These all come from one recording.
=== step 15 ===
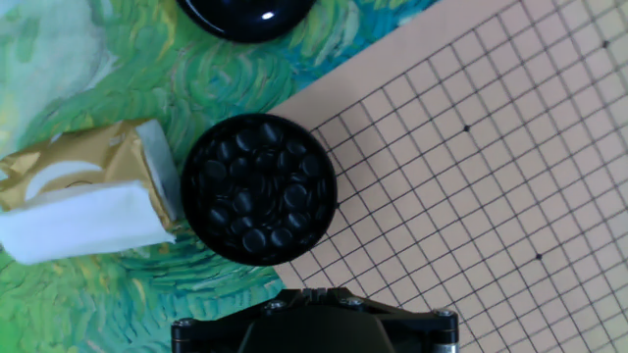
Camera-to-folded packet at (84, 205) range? Roughly 35.1 cm.
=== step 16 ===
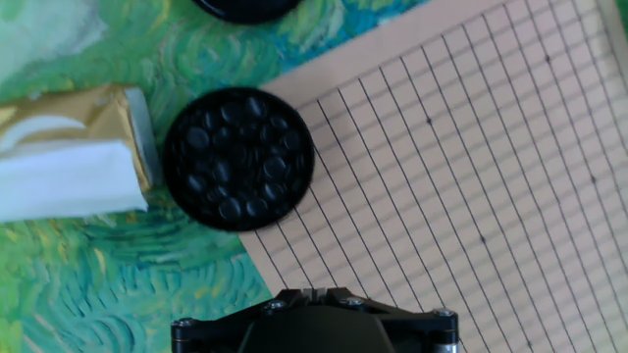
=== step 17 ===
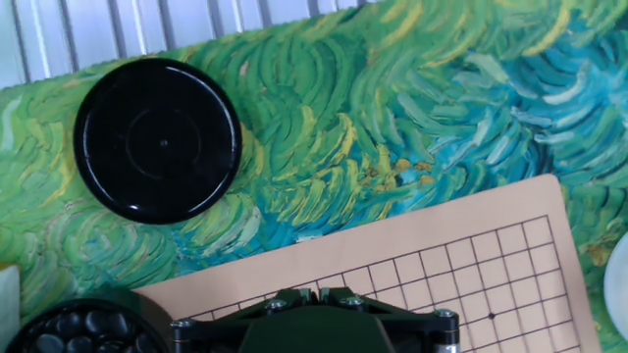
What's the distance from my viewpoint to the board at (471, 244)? Roughly 37.9 cm from the viewpoint.
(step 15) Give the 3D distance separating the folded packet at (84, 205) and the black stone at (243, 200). Approximately 12.4 cm.
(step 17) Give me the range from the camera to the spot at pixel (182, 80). The camera is 35.3 cm from the spot at pixel (182, 80).
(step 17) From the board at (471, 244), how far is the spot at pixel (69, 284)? Roughly 33.9 cm in a straight line.
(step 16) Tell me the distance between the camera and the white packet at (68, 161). Maybe 34.8 cm.
